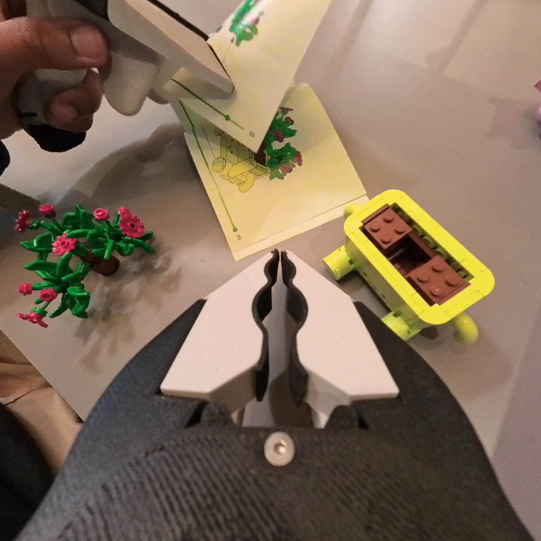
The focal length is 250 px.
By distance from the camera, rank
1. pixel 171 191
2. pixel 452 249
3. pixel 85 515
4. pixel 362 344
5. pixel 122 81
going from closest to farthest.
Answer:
pixel 85 515, pixel 362 344, pixel 452 249, pixel 122 81, pixel 171 191

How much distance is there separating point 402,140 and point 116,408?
0.748 ft

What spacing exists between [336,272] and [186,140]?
0.536 ft

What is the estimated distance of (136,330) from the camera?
0.561ft

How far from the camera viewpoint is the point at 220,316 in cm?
8.8

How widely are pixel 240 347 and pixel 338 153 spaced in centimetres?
16.7

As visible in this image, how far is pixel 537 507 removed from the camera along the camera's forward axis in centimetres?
10.3

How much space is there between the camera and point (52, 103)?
0.580ft

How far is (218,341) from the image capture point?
7.9 cm

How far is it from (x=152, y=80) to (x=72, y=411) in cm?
25.1

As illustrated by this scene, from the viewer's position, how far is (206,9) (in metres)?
0.305

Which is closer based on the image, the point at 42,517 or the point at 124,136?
the point at 42,517

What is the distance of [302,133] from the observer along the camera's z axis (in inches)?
7.59

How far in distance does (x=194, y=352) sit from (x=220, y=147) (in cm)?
17.9

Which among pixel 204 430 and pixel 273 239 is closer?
pixel 204 430

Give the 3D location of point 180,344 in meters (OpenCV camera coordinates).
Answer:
(-0.027, 0.023, 0.078)

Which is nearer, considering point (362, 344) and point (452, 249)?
point (362, 344)

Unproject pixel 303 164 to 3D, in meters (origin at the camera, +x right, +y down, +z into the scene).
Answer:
(0.026, -0.080, 0.190)

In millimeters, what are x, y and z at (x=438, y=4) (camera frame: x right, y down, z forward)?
(161, -253, 237)

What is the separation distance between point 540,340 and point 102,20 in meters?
0.287

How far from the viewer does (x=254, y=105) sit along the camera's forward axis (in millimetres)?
158

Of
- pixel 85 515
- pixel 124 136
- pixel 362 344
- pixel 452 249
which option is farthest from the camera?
pixel 124 136

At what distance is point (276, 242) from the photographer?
0.176 m
